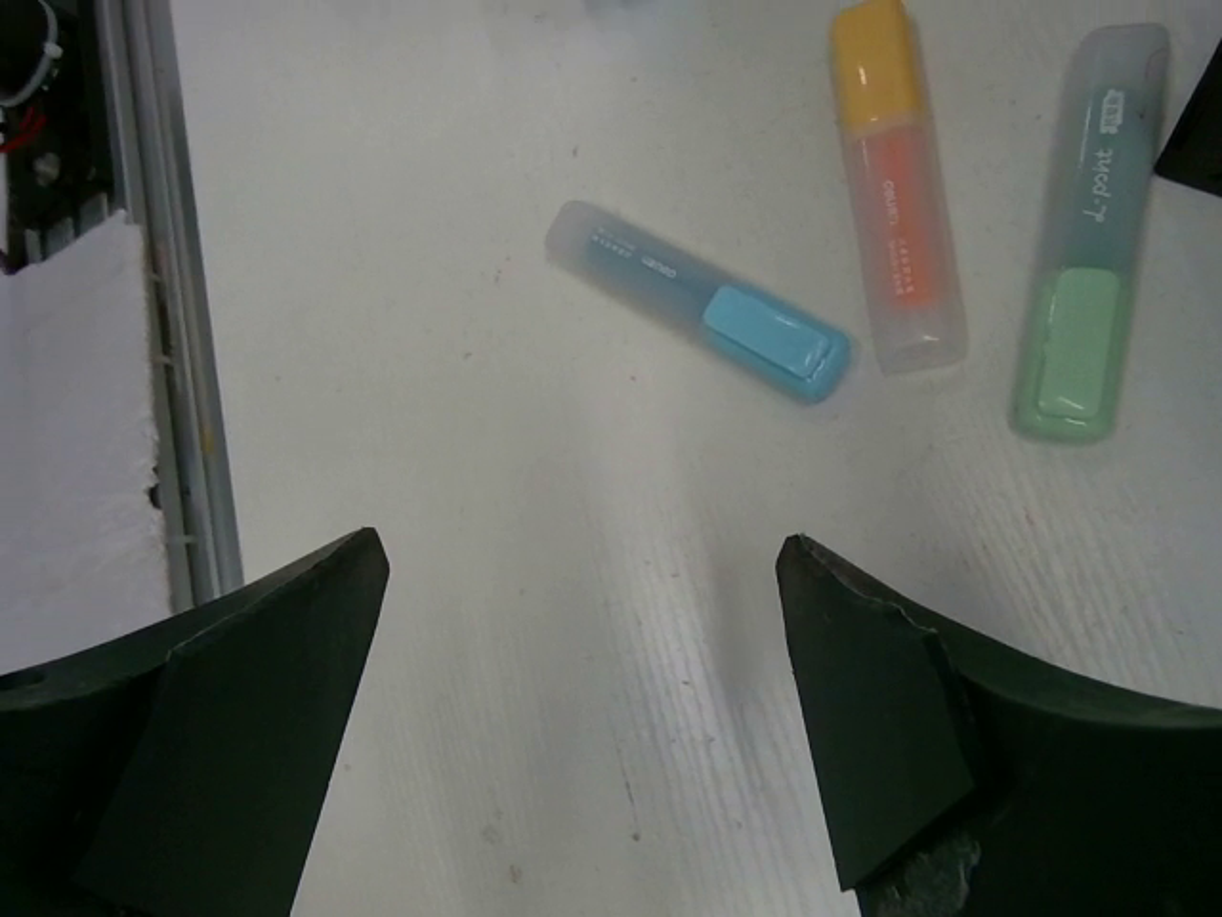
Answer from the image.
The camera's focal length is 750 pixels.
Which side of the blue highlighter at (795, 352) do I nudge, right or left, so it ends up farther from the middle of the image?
Left.
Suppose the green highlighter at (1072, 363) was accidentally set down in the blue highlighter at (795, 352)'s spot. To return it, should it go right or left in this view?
Right.
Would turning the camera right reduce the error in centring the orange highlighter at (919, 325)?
Yes.
